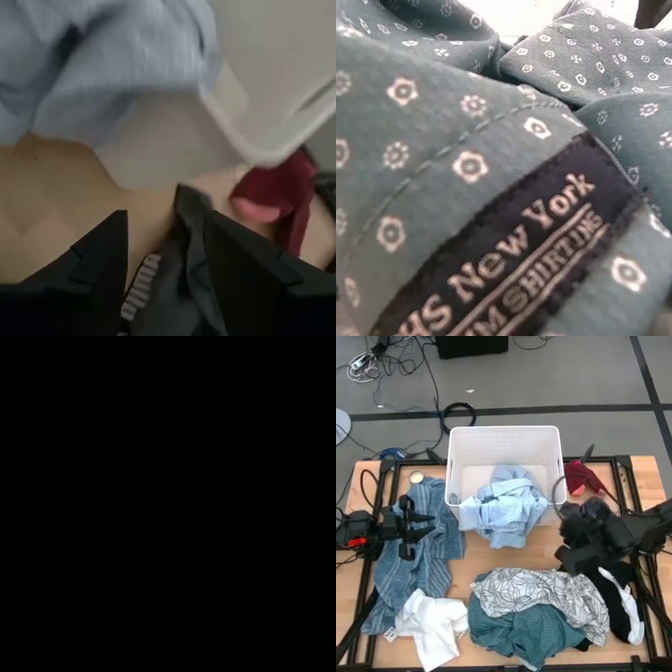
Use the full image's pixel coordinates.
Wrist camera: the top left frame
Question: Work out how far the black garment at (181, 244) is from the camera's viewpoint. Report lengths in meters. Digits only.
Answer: 0.368

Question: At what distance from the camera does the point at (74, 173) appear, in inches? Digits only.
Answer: 13.2

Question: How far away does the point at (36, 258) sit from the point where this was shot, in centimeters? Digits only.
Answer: 29.6

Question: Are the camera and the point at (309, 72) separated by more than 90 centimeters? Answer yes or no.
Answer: no

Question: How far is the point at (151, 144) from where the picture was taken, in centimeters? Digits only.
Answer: 23.9

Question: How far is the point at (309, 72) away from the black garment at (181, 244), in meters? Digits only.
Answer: 0.266

